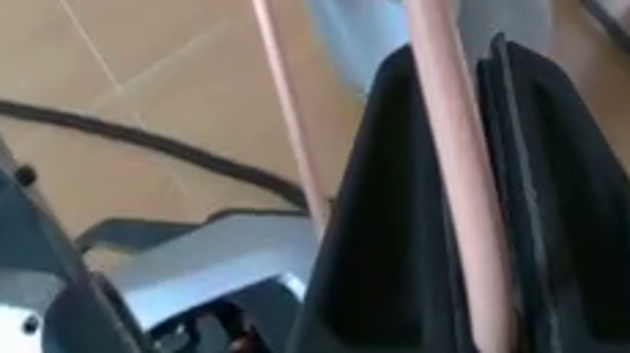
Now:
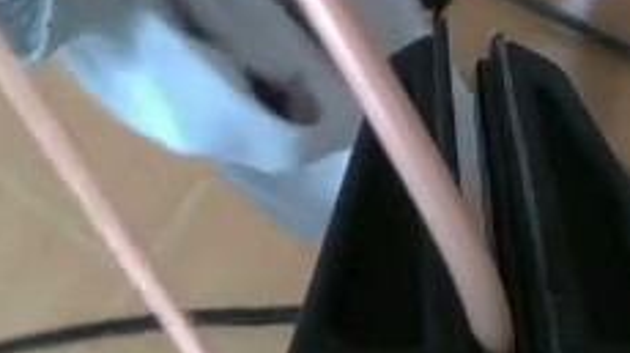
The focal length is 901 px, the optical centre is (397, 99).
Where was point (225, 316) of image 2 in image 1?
[185, 151]
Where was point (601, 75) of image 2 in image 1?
[611, 76]
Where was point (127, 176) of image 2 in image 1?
out of view
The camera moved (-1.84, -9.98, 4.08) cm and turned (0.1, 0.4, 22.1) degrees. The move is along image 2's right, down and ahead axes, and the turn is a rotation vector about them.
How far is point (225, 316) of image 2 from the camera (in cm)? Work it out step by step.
Match in image 1: (185, 151)
Lens distortion: small
Without the rotation = (185, 151) rotated by (-0.1, -0.4, -22.1) degrees = (214, 230)
Disparity in y = 230 - 316 = -86 px
Pixels from centre = 230 - 99 = 131 px
Depth = (focal length * move down - pixels from centre * move ahead) / disparity = (901 * (-9.98) - 131 * 4.08) / (-86) = (-8991.98 - 534.48) / (-86) = -9526.46 / (-86) = 110.8 cm
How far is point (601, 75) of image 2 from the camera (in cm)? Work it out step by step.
Match in image 1: (611, 76)
Lens distortion: small
Without the rotation = (611, 76) rotated by (-0.1, -0.4, -22.1) degrees = (580, 0)
Disparity in y = 0 - 75 = -75 px
Pixels from centre = 0 - 99 = -99 px
Depth = (focal length * move down - pixels from centre * move ahead) / disparity = (901 * (-9.98) - (-99) * 4.08) / (-75) = (-8991.98 - (-403.92)) / (-75) = -8588.06 / (-75) = 114.5 cm
